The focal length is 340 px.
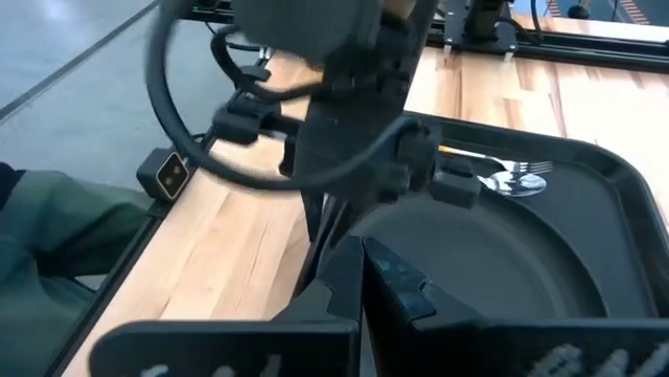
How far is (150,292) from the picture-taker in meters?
0.342

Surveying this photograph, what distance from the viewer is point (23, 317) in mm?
547

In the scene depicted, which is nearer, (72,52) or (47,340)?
(47,340)

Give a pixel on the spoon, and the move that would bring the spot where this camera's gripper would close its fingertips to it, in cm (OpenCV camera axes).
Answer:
(511, 185), offset (20.9, -2.4, 30.0)

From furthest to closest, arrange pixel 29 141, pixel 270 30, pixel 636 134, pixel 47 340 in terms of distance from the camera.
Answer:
pixel 29 141 → pixel 47 340 → pixel 636 134 → pixel 270 30

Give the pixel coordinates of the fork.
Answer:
(538, 167)

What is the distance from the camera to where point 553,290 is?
32.7 centimetres

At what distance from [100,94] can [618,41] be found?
2222 millimetres

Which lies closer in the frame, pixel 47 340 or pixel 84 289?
pixel 47 340

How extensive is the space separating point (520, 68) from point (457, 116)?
0.632ft

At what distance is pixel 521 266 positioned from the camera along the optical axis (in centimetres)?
34.8

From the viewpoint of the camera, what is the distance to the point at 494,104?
53.0cm

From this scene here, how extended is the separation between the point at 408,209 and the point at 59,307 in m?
0.616

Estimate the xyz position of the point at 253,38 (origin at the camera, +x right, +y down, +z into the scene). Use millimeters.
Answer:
(-33, -64, 142)

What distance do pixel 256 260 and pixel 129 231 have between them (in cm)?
50.7

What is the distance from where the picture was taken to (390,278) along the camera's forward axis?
7.5 cm

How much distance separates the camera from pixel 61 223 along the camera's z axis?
663mm

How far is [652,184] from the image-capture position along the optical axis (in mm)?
424

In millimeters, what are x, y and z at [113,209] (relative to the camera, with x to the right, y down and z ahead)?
(-461, 41, 713)
